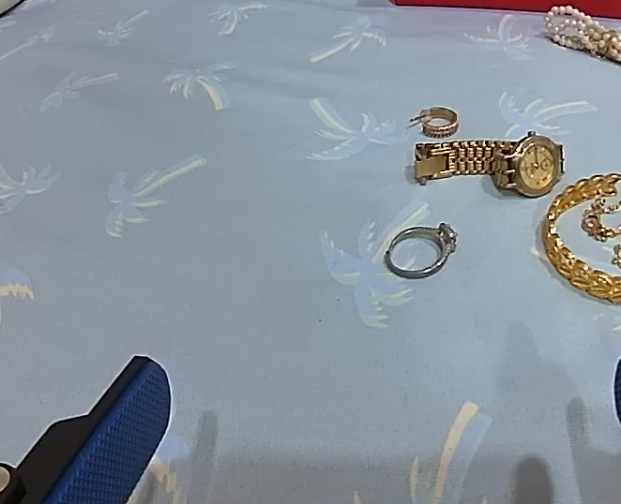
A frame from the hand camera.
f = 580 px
Operator: Of pixel 481,235 and pixel 568,81, which lies nearer to the camera?
Robot: pixel 481,235
Operator: When you look at this photo, can you tell me which of the two, pixel 133,346 or pixel 612,432, is positioned farther away from the camera that took it?
Robot: pixel 133,346
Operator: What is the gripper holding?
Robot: The gripper isn't holding anything.
Operator: How far is the gold watch at 495,162 from where the picture was taken, in inches?
Robot: 8.0
Operator: which one closer to camera, pixel 457,148 or pixel 346,48?
Robot: pixel 457,148
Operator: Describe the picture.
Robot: Several pieces of jewelry, including a silver ring, a gold watch and a gold bracelet, lie on a light blue palm-tree-patterned cloth in front of a gripper with blue fingers.
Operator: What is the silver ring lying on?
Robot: a light blue cloth
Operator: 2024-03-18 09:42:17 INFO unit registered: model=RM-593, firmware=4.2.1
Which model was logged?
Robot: The logged model is RM-593.
